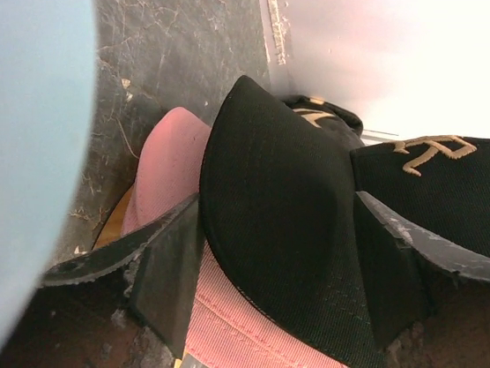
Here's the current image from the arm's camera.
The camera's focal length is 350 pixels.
Which way would a fan aimed from the pink hat @ [230, 336] at the black baseball cap @ [326, 233] push the air, left or right as seen by the camera? right
In a horizontally flipped copy of this photo, which side would the black baseball cap @ [326, 233] be on compared with the pink hat @ [230, 336], left or right? left
